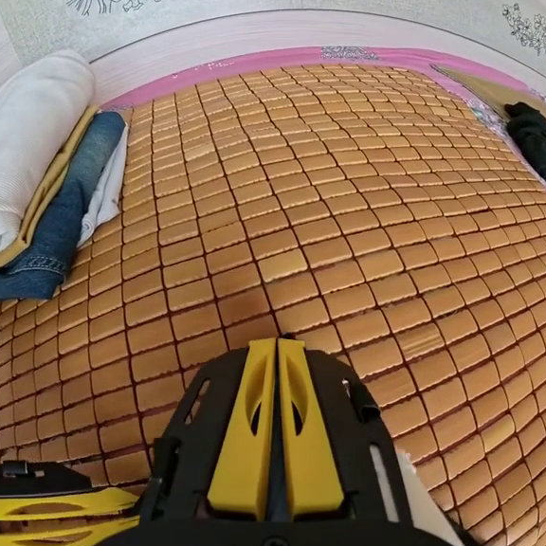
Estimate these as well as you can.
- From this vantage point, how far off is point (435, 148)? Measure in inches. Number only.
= 15.5
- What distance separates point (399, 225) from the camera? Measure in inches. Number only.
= 12.0
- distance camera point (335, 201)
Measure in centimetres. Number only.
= 32.6
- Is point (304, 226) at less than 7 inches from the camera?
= no
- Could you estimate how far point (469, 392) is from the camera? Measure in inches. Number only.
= 7.9
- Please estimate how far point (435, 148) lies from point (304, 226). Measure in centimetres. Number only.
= 30.3
